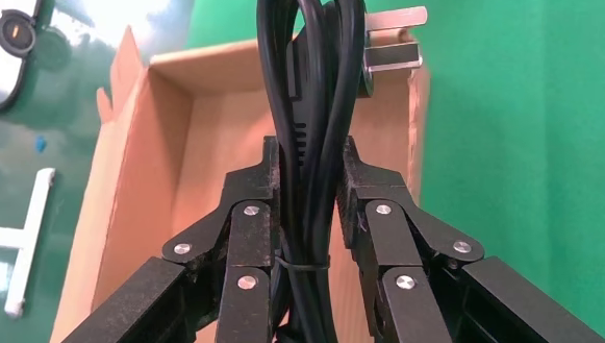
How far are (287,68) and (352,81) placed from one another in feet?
0.088

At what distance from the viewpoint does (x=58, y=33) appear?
1834 mm

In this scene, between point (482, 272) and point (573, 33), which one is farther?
point (573, 33)

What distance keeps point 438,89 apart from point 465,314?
0.175 meters

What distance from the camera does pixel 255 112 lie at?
12.02 inches

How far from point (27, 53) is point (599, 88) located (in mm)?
2148

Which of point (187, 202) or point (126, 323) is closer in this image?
point (126, 323)

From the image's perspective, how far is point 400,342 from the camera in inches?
3.21

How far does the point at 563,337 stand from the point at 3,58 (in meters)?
2.170

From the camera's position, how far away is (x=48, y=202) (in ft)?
5.275

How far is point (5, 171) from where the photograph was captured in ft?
5.858

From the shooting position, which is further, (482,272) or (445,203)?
(445,203)

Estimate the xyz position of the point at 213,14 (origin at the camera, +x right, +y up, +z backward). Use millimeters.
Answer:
(-71, 125, -352)

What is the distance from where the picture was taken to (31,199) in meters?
1.634

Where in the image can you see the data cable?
[313,51]

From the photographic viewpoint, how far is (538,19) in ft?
0.783

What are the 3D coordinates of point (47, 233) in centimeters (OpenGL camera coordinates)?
(-90.5, -21.8, -157.1)

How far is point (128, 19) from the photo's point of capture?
1638 millimetres
